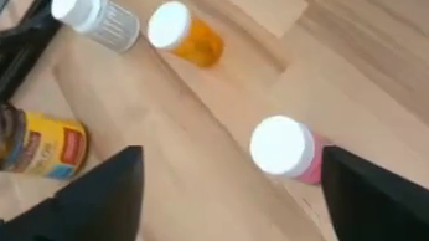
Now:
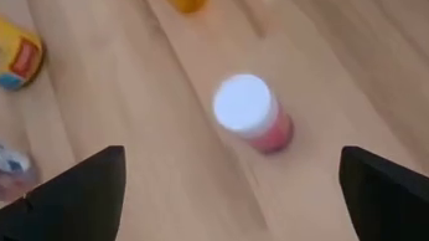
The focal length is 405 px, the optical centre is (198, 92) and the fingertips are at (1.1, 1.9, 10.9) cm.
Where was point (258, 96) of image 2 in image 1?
[291, 135]
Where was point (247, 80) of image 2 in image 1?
[277, 121]
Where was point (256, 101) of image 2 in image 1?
[291, 140]
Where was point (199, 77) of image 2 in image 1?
[234, 125]
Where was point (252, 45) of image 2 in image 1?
[276, 79]
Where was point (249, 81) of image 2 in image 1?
[279, 122]
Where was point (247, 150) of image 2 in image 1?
[300, 188]
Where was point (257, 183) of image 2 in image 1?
[319, 218]
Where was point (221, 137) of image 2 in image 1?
[270, 180]
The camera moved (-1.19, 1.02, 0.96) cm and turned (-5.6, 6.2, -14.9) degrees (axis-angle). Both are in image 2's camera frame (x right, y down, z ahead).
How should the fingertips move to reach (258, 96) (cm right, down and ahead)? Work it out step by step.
In image 1: (291, 135)
Lens distortion: small
With the camera's turn undone = (291, 135) rotated by (5.6, -6.2, 14.9) degrees = (237, 112)
Parallax in x = 237 - 258 = -21 px
Pixels from centre = 237 - 198 = 39 px
Depth = (focal length * move right - pixels from centre * move ahead) / parallax = (405 * (-1.19) - 39 * 0.96) / (-21) = (-481.95 - 37.44) / (-21) = -519.39 / (-21) = 24.7 cm
Right of the camera = (x - centre x) * depth / focal length = (258 - 198) * 24.7 / 405 = 3.7 cm
Down from the camera = (y - centre y) * depth / focal length = (96 - 92) * 24.7 / 405 = 0.2 cm
From the fingertips = (right, down, depth) - fingertips = (3.7, 0.2, 24.7) - (1.1, 1.9, 10.9) = (2.6, -1.7, 13.8) cm
Between the fingers? no
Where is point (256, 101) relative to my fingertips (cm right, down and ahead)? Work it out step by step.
In image 1: (291, 140)
Lens distortion: small
With the camera's turn undone = (291, 140) rotated by (5.6, -6.2, 14.9) degrees = (236, 116)
Parallax in x = 236 - 256 = -20 px
Pixels from centre = 236 - 198 = 38 px
Depth = (focal length * move right - pixels from centre * move ahead) / parallax = (405 * (-1.19) - 38 * 0.96) / (-20) = (-481.95 - 36.48) / (-20) = -518.43 / (-20) = 25.9 cm
Right of the camera = (x - centre x) * depth / focal length = (256 - 198) * 25.9 / 405 = 3.7 cm
Down from the camera = (y - centre y) * depth / focal length = (101 - 92) * 25.9 / 405 = 0.6 cm
From the fingertips = (right, down, depth) - fingertips = (3.7, 0.6, 25.9) - (1.1, 1.9, 10.9) = (2.6, -1.3, 15.0) cm
Between the fingers? no
